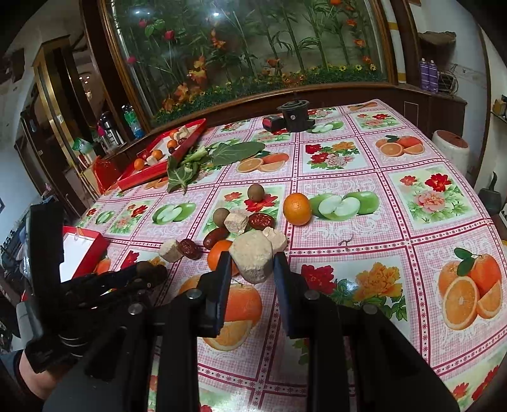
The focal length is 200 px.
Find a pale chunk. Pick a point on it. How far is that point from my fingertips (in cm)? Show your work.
Where the fingertips would meet: pixel (252, 262), depth: about 12.9 cm
Pale chunk: pixel (250, 251), depth: about 11.2 cm
Ahead = object depth - fingertip depth = 11.2 - 12.9 = -1.7 cm
Right of the fingertips: about -0.1 cm
Down from the fingertips: about -1.2 cm
Total distance = sqrt(ahead^2 + right^2 + down^2) = sqrt((-1.7)^2 + (-0.1)^2 + (-1.2)^2) = 2.1 cm
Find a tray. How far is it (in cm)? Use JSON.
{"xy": [131, 177], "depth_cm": 41.5}
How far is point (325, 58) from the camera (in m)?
0.871
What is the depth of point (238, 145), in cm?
40.4
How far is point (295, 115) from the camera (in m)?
0.371
